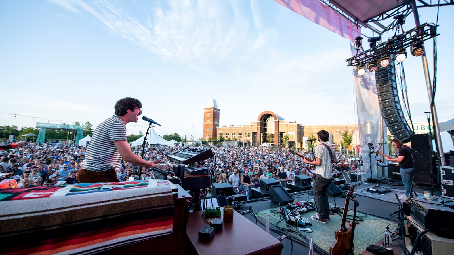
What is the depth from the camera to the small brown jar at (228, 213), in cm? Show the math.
Opposite edges: (228, 205), (228, 222)
Real span across the view ~ 15.3 cm
Apparent span = 222 - 205 = 17 px
Focal length ~ 180 px
Depth = focal length * real span / apparent span = 180 * 15.3 / 17 = 162.0 cm
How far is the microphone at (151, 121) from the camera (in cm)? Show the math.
Opposite edges: (142, 116), (160, 125)
Real span across the view ~ 33.1 cm
Apparent span = sqrt((160 - 142)**2 + (125 - 116)**2) = 20 px
Depth = focal length * real span / apparent span = 180 * 33.1 / 20 = 297.9 cm
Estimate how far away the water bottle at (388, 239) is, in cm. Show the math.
Opposite edges: (387, 226), (388, 249)
Real span across the view ~ 30.2 cm
Apparent span = sqrt((388 - 387)**2 + (249 - 226)**2) = 23 px
Depth = focal length * real span / apparent span = 180 * 30.2 / 23 = 236.3 cm
